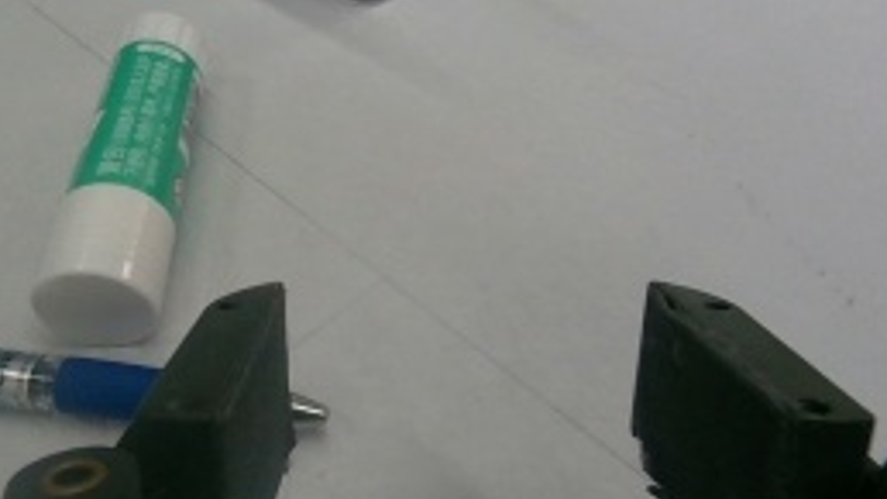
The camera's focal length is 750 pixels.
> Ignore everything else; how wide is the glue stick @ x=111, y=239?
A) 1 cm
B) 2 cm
B
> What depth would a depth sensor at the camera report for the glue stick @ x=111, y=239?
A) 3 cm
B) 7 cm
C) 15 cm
C
